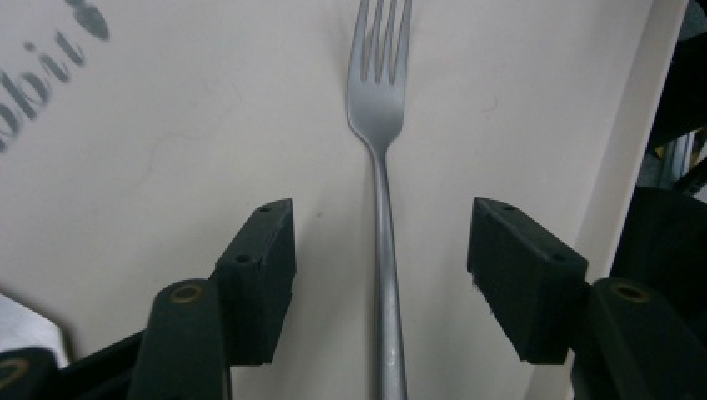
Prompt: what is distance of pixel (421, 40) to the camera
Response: 16.1 cm

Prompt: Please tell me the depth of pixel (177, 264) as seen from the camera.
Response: 12.1 cm

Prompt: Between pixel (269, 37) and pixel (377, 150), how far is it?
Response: 6.3 cm

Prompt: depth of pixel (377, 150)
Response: 14.5 cm

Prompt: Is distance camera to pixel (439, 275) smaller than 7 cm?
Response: no

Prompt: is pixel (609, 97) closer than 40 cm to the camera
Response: yes

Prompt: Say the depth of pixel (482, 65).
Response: 16.6 cm

